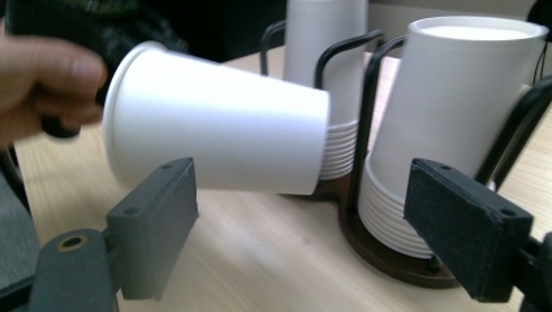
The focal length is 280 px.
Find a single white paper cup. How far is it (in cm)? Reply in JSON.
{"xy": [221, 130], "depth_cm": 12.9}
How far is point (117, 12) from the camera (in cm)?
16.3
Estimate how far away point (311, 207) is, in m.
0.235
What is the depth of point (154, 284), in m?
0.068
